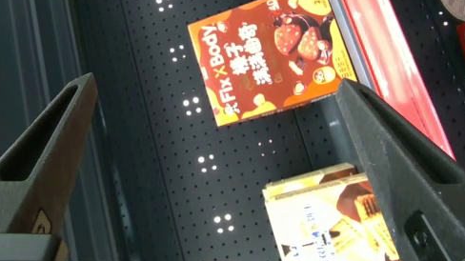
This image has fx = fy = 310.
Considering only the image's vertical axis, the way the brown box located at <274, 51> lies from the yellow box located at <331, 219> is up.
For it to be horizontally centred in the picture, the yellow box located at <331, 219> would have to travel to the left.
